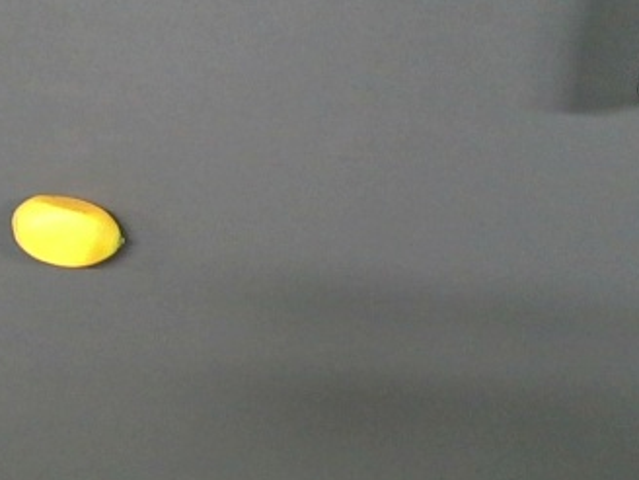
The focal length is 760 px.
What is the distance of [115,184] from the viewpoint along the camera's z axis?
0.573 m

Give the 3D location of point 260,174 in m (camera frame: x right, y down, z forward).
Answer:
(-0.047, -0.049, 0.577)

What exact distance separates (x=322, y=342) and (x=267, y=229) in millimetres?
103

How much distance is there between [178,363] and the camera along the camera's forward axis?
0.612m

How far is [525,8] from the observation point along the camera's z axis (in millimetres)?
561

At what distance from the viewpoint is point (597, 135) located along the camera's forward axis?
1.921 feet

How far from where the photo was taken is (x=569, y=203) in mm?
596

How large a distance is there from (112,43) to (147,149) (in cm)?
8.1

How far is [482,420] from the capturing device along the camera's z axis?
636 millimetres

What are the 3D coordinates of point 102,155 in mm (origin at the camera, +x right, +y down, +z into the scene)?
(-167, -65, 567)

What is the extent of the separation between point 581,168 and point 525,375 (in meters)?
0.169

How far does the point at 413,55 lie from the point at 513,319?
8.63 inches

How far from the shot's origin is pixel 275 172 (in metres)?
0.577

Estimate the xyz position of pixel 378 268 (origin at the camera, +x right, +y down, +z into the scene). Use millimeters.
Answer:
(45, 23, 600)

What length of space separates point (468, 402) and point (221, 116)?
0.305 meters

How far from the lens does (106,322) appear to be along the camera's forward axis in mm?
600

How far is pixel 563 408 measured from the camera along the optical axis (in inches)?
25.06

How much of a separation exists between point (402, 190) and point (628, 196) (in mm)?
169
